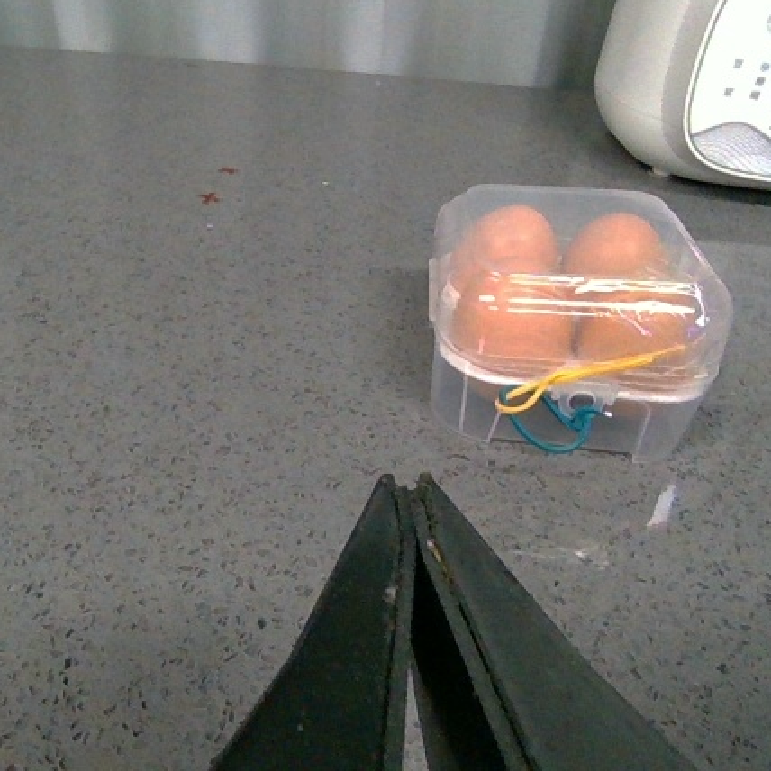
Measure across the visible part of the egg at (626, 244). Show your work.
Physical size ≈ 3.3 cm
Opposite edges: (570, 244), (662, 244)
Size in pixels = 662 - 570 = 92 px
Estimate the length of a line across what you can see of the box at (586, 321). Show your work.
Physical size ≈ 9.7 cm
Opposite edges: (430, 310), (726, 331)
Size in pixels = √((726 - 430)² + (331 - 310)²) = 297 px
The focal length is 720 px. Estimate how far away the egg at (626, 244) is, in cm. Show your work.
Depth = focal length × physical size / size in pixels = 720 × 3.3 / 92 = 25.8 cm
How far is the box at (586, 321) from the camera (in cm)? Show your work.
Depth = focal length × physical size / size in pixels = 720 × 9.7 / 297 = 23.5 cm
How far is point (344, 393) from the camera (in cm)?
27.8
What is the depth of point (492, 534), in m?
0.225
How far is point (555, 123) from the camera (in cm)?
59.6
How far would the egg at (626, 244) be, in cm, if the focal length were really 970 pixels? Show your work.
Depth = focal length × physical size / size in pixels = 970 × 3.3 / 92 = 34.8 cm
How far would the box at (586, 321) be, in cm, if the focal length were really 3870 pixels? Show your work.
Depth = focal length × physical size / size in pixels = 3870 × 9.7 / 297 = 126.4 cm
